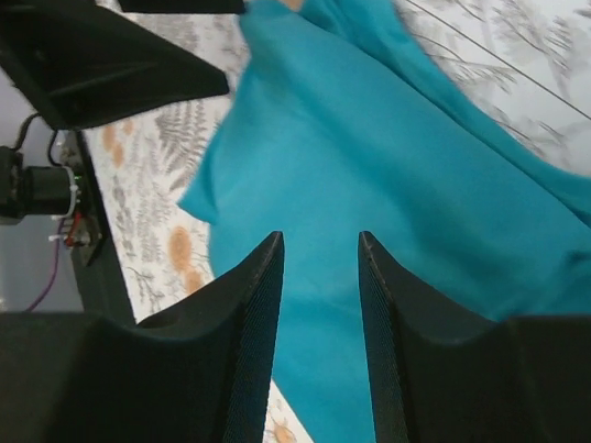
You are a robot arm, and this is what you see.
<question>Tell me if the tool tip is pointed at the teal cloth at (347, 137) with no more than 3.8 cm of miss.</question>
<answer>Yes</answer>
